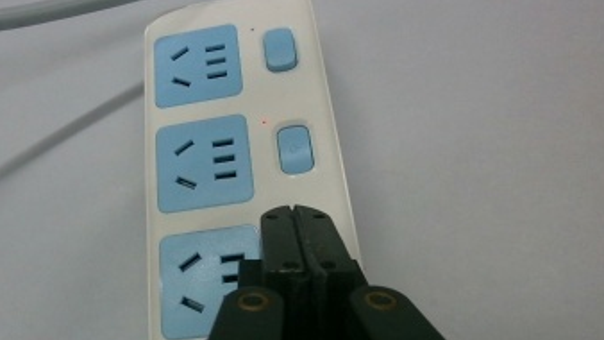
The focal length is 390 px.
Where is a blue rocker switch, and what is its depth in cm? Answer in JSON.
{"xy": [293, 149], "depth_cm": 13.8}
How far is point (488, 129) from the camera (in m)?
0.16
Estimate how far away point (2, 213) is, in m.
0.18
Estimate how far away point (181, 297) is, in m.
0.13
